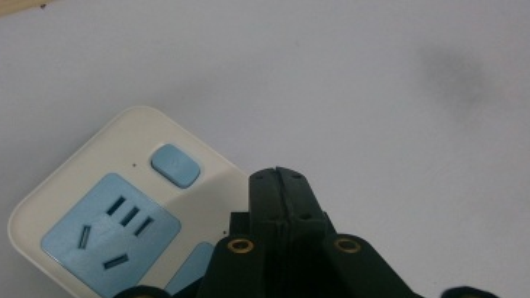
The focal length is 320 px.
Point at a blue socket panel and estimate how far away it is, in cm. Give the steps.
Location: (112, 236)
Endpoints: (74, 205), (150, 266)
Apparent size = √((150 − 74)² + (266 − 205)²) = 97 px
Physical size ≈ 3.4 cm
Depth = focal length × physical size / apparent size = 320 × 3.4 / 97 = 11.2 cm
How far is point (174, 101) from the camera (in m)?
0.17
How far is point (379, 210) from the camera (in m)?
0.17
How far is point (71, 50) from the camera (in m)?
0.17
